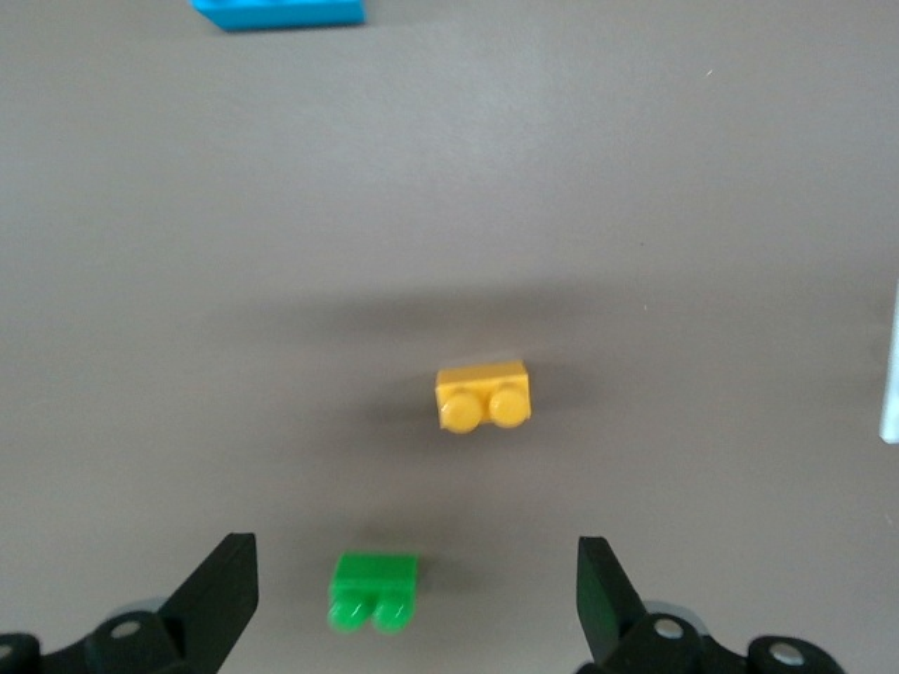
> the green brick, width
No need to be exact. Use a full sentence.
The breadth of the green brick is about 7 centimeters.
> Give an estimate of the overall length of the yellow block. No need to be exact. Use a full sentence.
The true length of the yellow block, not its pixel size, is 6 centimeters.
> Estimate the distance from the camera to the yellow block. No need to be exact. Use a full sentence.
The camera is separated from the yellow block by 37 centimeters.
